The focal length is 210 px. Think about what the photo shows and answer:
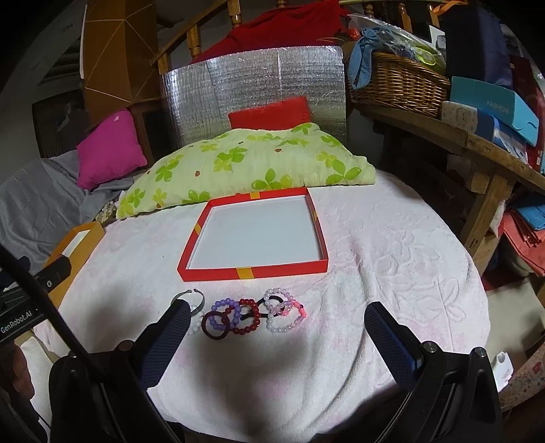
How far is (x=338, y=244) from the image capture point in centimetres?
40.5

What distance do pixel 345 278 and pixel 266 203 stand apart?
0.291 meters

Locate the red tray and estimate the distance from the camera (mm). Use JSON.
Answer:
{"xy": [253, 270], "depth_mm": 337}

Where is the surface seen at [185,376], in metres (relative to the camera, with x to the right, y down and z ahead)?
(-0.128, 0.191, 0.229)

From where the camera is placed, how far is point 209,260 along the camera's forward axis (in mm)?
393

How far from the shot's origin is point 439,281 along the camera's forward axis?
11.61 inches

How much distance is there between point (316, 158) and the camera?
1.869 feet

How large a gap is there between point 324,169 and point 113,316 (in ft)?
2.096

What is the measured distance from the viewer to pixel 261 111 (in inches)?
35.95

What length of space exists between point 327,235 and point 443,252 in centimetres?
27.0

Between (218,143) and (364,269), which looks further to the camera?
(218,143)

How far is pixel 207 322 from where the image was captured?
294mm

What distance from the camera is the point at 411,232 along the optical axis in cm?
40.6

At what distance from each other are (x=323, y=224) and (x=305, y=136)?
422 mm

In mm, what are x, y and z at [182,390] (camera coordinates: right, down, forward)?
(-127, 205, 210)

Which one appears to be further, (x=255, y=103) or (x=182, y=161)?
(x=255, y=103)

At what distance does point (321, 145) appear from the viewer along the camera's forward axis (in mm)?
653

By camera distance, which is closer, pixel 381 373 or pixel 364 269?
pixel 381 373
